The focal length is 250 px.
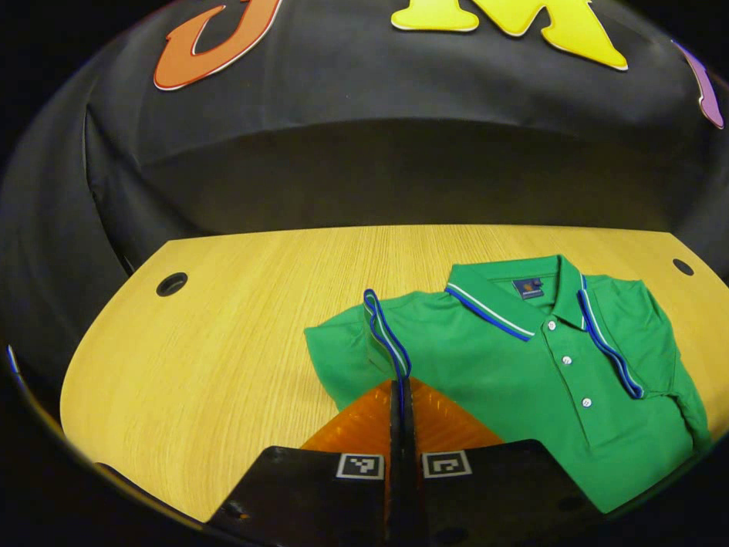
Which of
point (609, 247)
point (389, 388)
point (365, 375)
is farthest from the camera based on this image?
point (609, 247)

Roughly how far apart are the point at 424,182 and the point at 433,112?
0.371 ft

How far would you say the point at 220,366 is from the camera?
0.214 meters

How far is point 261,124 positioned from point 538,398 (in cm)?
46.1

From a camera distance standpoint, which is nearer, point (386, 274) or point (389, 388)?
point (389, 388)

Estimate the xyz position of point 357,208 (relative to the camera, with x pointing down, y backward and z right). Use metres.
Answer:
(-0.109, -0.355, -0.012)

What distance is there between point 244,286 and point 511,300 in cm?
32.6

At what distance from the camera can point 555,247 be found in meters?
0.291

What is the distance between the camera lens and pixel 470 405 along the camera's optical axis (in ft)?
0.523

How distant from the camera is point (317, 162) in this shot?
301mm

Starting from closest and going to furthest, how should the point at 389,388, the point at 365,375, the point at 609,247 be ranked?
the point at 389,388
the point at 365,375
the point at 609,247

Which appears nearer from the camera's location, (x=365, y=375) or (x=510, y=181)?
(x=365, y=375)

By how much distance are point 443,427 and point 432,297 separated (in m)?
0.177

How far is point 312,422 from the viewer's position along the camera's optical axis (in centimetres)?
16.9

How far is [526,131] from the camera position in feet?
0.726

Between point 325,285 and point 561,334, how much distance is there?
271 mm

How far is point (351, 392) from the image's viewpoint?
179mm

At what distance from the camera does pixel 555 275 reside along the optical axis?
24.6 centimetres

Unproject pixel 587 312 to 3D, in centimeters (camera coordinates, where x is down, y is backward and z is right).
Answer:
(5.1, -19.0, 24.7)

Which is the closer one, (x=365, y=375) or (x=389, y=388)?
(x=389, y=388)

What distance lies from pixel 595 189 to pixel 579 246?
122mm

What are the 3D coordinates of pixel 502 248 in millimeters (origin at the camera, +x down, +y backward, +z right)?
(-41, -303, 191)

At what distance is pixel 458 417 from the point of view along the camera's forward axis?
88mm
